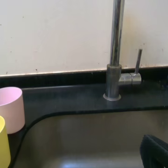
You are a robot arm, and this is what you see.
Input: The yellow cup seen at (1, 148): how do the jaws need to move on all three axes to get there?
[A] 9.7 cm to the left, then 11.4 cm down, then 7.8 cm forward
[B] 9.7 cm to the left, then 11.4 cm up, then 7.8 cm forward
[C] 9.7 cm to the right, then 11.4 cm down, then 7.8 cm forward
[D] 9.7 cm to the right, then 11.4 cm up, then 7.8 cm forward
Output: [A]
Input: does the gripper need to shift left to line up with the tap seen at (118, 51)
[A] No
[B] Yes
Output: [A]
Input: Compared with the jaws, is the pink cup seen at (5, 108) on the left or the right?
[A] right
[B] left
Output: [B]
